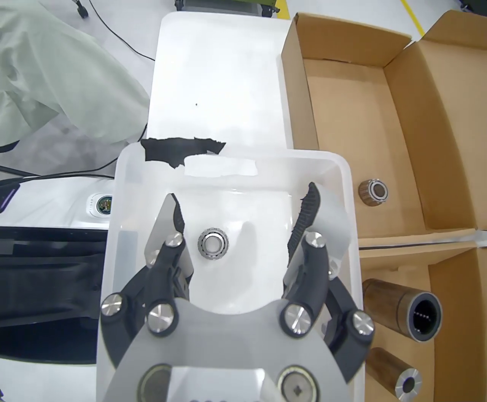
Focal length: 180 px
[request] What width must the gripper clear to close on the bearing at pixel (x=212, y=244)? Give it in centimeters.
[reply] 3.6 cm.
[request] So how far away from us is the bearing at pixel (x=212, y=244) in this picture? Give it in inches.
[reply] 8.6 in.
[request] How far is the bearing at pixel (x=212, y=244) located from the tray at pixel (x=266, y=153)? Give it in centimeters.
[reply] 12.5 cm.
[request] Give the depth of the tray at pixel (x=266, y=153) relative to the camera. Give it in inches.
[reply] 6.2 in.
